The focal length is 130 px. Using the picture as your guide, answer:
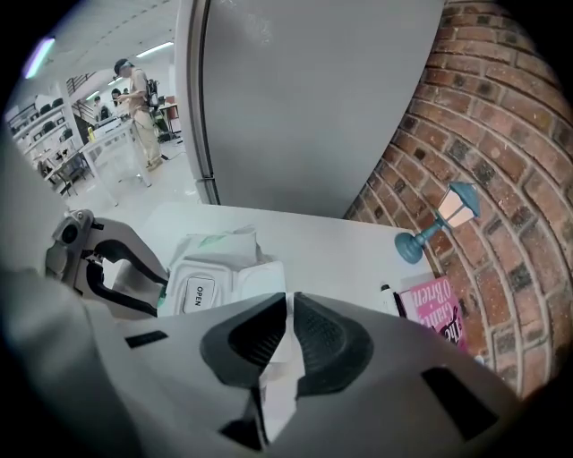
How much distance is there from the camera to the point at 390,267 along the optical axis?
0.21m

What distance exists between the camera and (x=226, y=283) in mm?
123

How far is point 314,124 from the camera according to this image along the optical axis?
0.27 metres

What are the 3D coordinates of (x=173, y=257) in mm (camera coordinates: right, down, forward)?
(-139, 35, 131)

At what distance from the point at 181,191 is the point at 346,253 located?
5.530 feet

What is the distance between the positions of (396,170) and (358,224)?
0.900ft

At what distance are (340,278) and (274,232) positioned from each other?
0.12 m

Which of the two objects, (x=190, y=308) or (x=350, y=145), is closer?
(x=190, y=308)

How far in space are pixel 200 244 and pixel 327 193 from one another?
40.1 cm

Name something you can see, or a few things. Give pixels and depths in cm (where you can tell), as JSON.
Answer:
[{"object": "blue lamp", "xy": [440, 218]}, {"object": "wet wipes pack", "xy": [214, 250], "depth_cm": 13.4}, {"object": "raised lid", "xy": [260, 279]}, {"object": "pink book", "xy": [433, 313]}, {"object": "white table", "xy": [341, 247], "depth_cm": 21.8}]

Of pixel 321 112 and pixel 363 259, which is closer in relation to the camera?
pixel 363 259

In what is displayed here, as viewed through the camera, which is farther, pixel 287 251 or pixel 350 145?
pixel 350 145

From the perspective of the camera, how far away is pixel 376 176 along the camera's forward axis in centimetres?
43.6

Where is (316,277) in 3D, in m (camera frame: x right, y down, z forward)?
(0.037, 0.069, 0.179)

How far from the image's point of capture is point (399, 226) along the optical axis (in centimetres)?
33.9

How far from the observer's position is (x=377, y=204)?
0.43m

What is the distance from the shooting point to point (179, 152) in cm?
172.2

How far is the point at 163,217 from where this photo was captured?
0.19m
